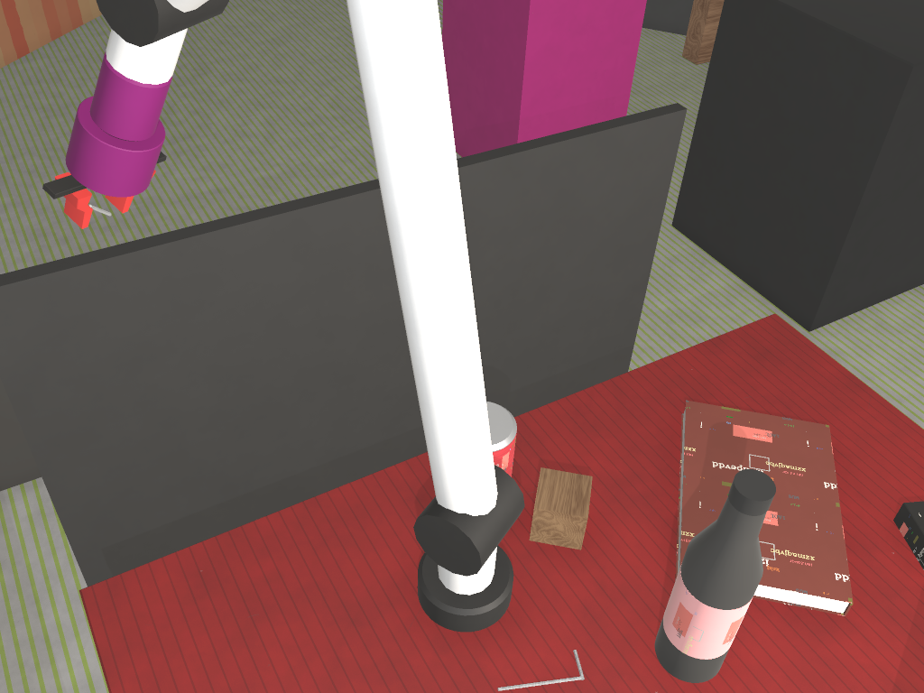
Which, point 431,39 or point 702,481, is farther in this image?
point 702,481

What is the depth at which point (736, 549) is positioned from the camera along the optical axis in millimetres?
669

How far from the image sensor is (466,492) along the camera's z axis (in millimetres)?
705

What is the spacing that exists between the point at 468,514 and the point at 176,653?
0.957 feet

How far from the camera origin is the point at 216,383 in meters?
1.080

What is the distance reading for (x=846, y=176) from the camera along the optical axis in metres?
2.153

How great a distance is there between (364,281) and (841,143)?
151.8cm

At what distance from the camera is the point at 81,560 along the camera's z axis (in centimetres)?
114.3

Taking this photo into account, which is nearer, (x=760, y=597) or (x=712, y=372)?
(x=760, y=597)

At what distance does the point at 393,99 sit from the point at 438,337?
0.172 metres

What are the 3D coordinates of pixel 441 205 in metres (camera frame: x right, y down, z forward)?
(-0.013, -0.089, 0.561)

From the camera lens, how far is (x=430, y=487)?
36.43 inches

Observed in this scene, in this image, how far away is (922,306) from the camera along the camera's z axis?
2527 millimetres

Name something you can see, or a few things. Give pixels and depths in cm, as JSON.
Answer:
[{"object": "bottle", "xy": [716, 583], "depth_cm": 68.3}, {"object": "hex key", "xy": [549, 681], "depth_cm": 76.7}]

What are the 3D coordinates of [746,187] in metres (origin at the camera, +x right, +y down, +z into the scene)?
(0.785, -0.439, 2.452)

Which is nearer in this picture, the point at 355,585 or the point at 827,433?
the point at 355,585

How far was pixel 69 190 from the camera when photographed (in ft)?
2.430

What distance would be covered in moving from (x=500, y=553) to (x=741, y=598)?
8.90 inches
